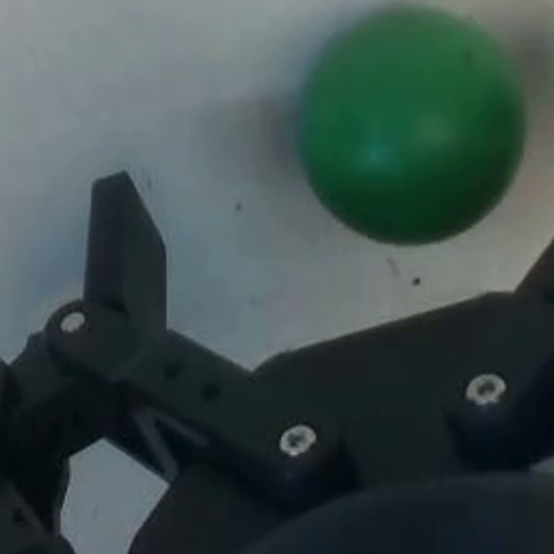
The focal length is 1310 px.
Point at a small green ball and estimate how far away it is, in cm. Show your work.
Pixel: (414, 117)
Edges: (412, 7), (412, 241)
Size in pixels = 241 - 7 = 234 px
Real size ~ 4.2 cm
Distance = focal length * real size / size in pixels = 1310 * 4.2 / 234 = 23.5 cm
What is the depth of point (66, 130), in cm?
27.8
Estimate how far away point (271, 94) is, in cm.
26.9
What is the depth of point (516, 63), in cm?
26.1
